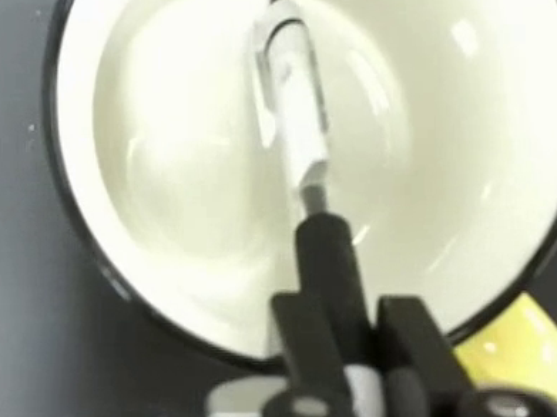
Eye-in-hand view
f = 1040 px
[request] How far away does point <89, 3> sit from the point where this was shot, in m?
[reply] 0.175 metres
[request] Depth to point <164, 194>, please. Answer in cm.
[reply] 22.8 centimetres
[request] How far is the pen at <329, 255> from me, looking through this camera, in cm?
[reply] 17.9 centimetres
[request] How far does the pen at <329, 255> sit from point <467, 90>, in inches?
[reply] 1.9 inches
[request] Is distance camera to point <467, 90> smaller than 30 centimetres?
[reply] yes
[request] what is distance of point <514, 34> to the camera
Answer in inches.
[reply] 7.6 inches
